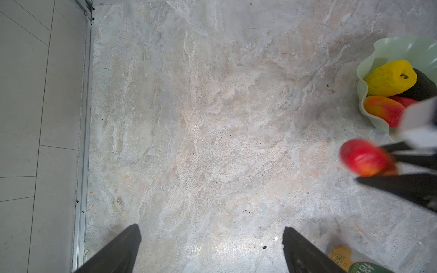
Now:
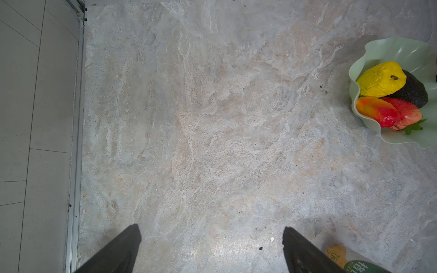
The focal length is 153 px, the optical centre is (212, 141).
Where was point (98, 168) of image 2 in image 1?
[105, 165]
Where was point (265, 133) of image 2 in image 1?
[270, 132]
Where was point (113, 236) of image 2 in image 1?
[119, 232]
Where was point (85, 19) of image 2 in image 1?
[93, 18]
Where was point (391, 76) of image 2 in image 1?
[401, 75]
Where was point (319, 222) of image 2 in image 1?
[324, 223]
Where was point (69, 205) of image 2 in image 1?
[77, 201]
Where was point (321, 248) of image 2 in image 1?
[325, 248]
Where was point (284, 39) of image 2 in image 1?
[290, 37]
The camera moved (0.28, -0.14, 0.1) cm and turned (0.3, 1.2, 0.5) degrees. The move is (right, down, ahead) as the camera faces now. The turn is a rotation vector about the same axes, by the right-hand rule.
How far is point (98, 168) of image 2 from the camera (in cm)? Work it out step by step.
Same point in image 1: (105, 165)
Lens distortion: small
Corrected for the turn = (105, 165) rotated by (-0.3, -1.2, -0.5) degrees = (100, 167)
Disparity in x = 100 − 98 = 2 px, too small to triangulate
Depth ≈ 33.7 cm
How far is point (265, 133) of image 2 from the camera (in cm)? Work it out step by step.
Same point in image 1: (270, 132)
Lens distortion: small
Corrected for the turn = (270, 132) rotated by (-0.3, -1.2, -0.5) degrees = (266, 132)
Disparity in x = 266 − 265 = 1 px, too small to triangulate
Depth ≈ 35.6 cm
